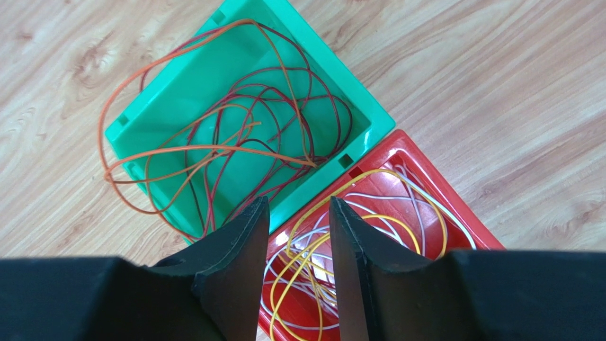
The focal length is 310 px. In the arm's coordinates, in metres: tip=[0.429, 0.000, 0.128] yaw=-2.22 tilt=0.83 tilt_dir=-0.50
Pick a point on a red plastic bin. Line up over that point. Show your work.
Red plastic bin: at (396, 150)
Going straight down, the gripper lands at: (307, 194)
Error right in the picture ≈ 0.050 m
Error up in the picture ≈ 0.025 m
Picture right, in the arm's axes = (cos(yaw), sin(yaw)) = (cos(-2.22), sin(-2.22)) = (-0.605, -0.797)
Picture up, in the arm's axes = (-sin(yaw), cos(yaw)) = (0.797, -0.605)
Move = error right * picture right + error up * picture up = 0.050 * (-0.605, -0.797) + 0.025 * (0.797, -0.605) = (-0.010, -0.055) m
Goal = tip + move = (0.429, 0.000) + (-0.010, -0.055) = (0.419, -0.055) m
Distance to move = sqrt((-0.010)^2 + (-0.055)^2) = 0.056 m
Lined up before the move (within 0.02 m)? 0.056 >= 0.02, so no
